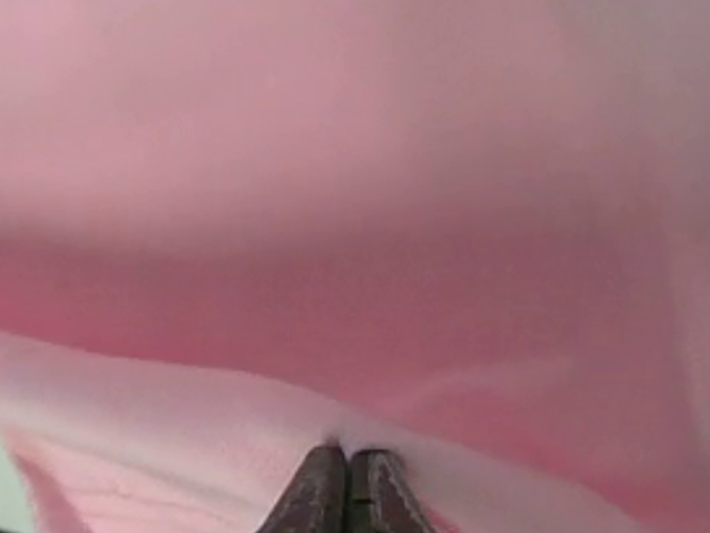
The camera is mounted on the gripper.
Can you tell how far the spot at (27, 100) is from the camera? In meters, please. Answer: 0.27m
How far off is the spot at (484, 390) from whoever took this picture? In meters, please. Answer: 0.23m
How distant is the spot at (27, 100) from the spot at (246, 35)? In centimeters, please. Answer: 8cm
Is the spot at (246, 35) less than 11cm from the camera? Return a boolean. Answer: false
